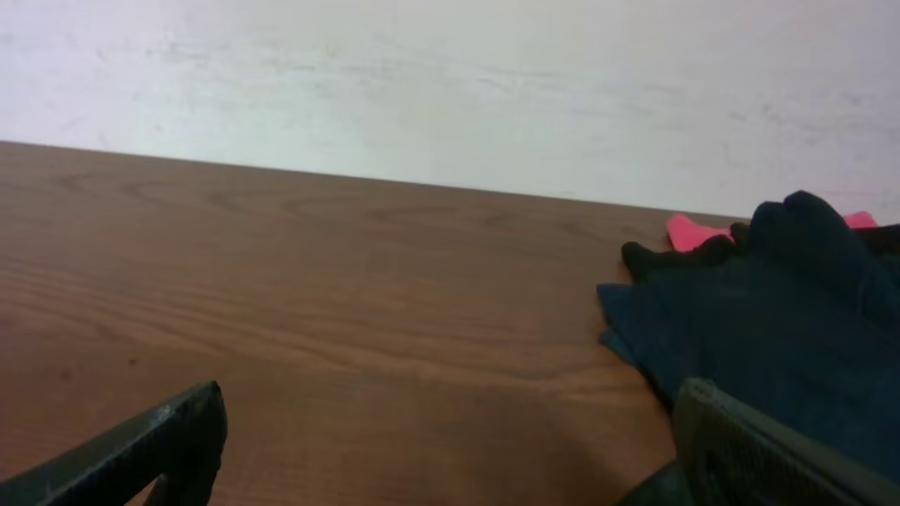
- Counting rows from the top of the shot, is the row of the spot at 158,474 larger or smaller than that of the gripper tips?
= larger
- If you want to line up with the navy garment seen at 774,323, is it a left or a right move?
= right
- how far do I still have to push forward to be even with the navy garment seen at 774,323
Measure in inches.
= 8.6
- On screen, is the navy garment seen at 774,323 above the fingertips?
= yes
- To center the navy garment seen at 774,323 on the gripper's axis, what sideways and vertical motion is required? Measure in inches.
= 9.8 right, 4.8 down
